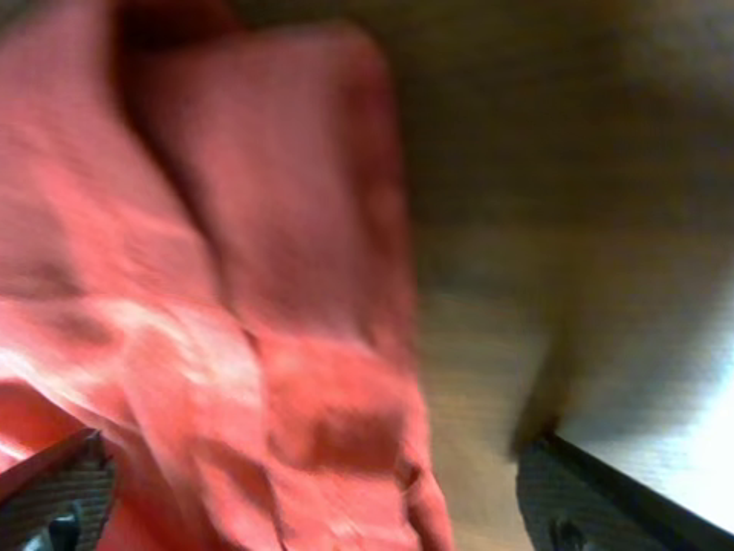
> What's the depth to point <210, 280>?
About 9.3 cm.
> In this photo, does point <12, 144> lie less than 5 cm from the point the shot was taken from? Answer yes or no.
No
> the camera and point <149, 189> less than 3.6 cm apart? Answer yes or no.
No
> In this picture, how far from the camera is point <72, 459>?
That's 7.6 cm.
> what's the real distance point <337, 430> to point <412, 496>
About 2.4 cm apart.
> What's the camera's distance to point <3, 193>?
Roughly 9.7 cm from the viewpoint.
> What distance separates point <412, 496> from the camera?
It's 11.5 cm away.
